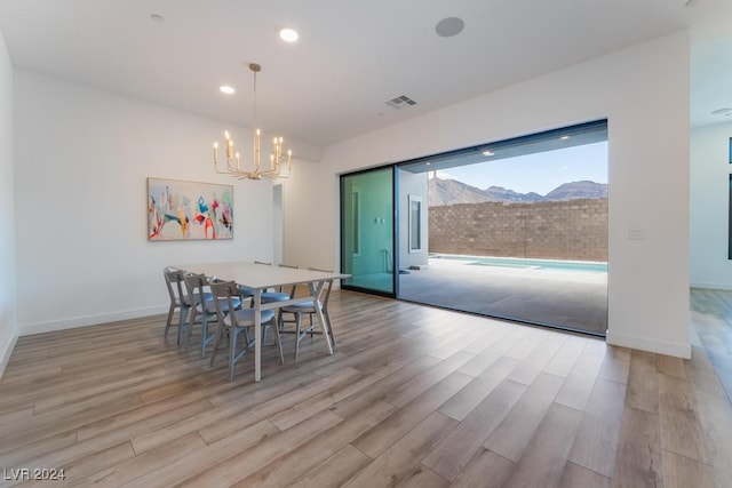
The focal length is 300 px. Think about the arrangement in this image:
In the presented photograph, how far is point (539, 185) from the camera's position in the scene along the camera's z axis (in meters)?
10.5

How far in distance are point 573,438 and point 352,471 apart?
127 cm

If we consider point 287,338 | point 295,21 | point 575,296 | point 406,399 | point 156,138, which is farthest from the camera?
point 575,296

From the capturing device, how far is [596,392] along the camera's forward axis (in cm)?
221

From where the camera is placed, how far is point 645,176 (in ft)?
9.75

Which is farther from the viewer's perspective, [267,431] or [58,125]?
[58,125]

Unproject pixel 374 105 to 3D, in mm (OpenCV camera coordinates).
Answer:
(128, -2060, 4469)

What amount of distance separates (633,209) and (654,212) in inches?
6.4

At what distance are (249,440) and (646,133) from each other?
168 inches

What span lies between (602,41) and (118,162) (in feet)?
19.3

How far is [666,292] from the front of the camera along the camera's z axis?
2.88 m

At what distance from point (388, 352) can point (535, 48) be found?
11.3 ft

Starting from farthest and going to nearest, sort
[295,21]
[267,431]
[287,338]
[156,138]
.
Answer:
1. [156,138]
2. [287,338]
3. [295,21]
4. [267,431]

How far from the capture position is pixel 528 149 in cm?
530

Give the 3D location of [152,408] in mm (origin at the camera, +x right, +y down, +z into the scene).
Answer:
(-1441, 1112, 2027)

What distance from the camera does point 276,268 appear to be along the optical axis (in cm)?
372

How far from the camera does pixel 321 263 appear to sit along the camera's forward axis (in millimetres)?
6652

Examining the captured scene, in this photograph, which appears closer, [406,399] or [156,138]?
[406,399]

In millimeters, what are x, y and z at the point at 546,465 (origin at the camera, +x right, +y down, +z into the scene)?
(908, 1119, 1514)

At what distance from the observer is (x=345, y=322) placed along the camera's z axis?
401 cm

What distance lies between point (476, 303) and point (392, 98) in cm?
347

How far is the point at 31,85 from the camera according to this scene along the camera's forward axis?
3.53 m

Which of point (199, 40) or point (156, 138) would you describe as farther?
point (156, 138)
